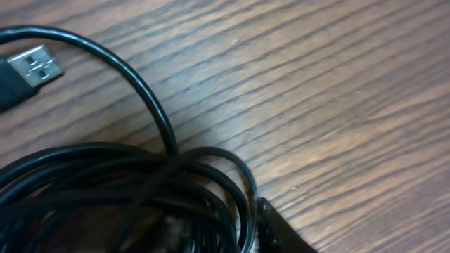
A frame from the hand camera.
Prompt: Measure the gap from the fingertips to the black USB plug at (30,69).
Response: about 9.7 cm

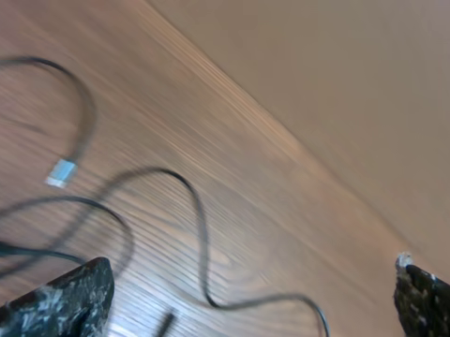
Prompt: Measure the gap from the fingertips to the grey connector at (65,168).
Response: about 30.6 cm

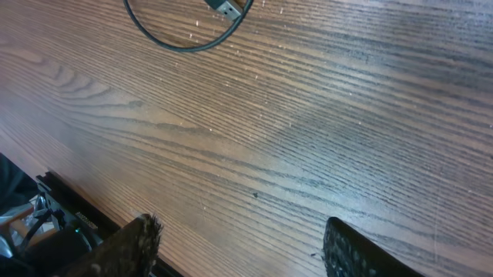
Prompt: Measure the gap from the fingertips to the grey connector at (229,12).
Response: about 13.4 cm

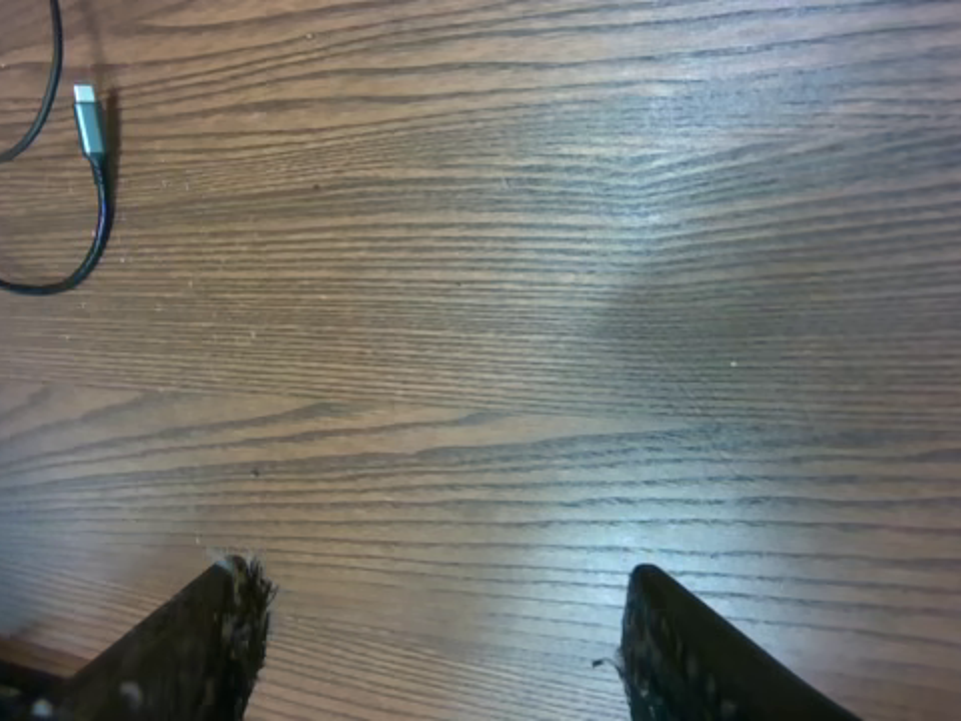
Prompt: Measure the gap from the fingertips to the grey connector at (87,103).
Response: about 28.4 cm

